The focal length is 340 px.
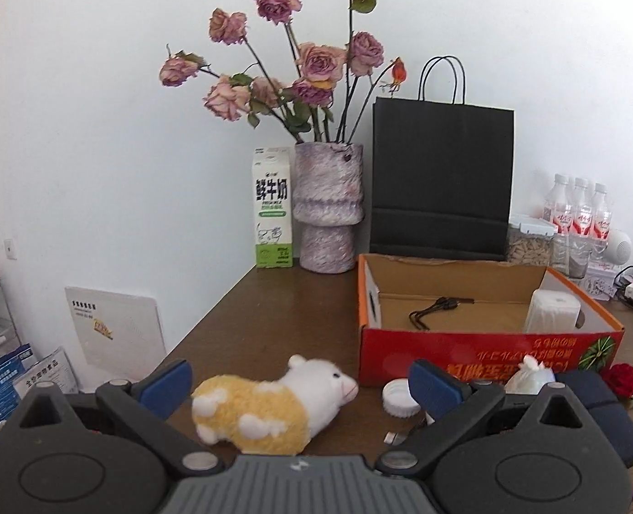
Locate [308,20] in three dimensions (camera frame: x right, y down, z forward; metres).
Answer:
(-0.011, -0.508, 0.600)

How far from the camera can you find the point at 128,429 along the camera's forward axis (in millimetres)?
64

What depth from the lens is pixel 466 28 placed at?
21.49 inches

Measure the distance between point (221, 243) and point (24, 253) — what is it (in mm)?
918

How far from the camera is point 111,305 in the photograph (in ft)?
3.014

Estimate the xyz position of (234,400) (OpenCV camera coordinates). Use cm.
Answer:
(-6.1, 10.7, 23.4)

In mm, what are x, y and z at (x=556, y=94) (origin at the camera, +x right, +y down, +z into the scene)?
(525, -363, 543)

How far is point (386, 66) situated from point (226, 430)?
2.215ft

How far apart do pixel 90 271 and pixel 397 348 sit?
990 mm

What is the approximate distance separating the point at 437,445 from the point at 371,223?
21.66 inches

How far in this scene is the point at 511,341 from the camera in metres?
0.286

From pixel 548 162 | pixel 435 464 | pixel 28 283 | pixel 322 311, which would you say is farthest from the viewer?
pixel 28 283

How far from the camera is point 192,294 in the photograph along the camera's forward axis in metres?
0.849

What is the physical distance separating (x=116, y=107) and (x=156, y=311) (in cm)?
58.6

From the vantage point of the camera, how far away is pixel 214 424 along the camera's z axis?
233 millimetres

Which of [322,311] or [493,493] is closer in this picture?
[493,493]

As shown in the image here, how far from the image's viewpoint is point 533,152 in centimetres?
59.7

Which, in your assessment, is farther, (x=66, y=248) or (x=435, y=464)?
(x=66, y=248)

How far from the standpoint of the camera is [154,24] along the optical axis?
0.647 metres

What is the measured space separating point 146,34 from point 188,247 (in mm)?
590

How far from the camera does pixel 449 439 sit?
2.54 inches

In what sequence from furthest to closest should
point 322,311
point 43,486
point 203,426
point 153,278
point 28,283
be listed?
point 28,283 > point 153,278 > point 322,311 > point 203,426 > point 43,486

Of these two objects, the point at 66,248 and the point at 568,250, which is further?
the point at 66,248
